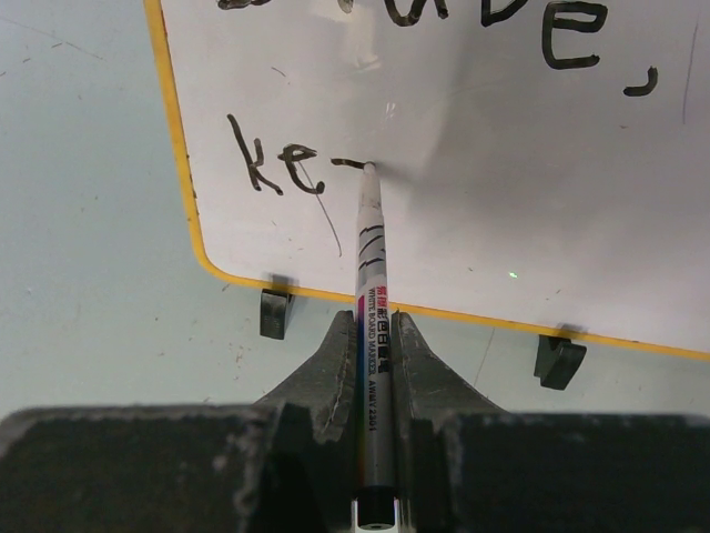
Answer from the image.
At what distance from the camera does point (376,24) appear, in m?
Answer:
About 0.151 meters from the camera.
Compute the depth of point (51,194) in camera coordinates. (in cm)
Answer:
Its depth is about 27.9 centimeters.
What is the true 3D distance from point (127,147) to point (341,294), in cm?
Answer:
Just about 15.3 centimeters.
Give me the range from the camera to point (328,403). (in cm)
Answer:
Depth: 7.9 centimeters.
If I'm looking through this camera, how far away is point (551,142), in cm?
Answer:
16.8 centimeters, roughly.
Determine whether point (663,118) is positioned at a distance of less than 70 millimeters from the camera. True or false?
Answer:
False
